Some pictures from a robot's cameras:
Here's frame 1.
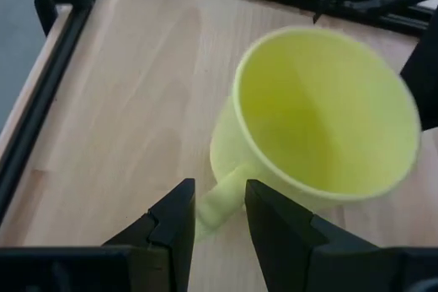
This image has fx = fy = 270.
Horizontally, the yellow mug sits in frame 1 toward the right.
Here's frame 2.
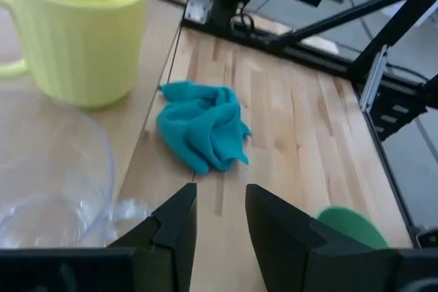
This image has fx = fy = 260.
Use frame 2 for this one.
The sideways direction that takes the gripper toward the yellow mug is left.
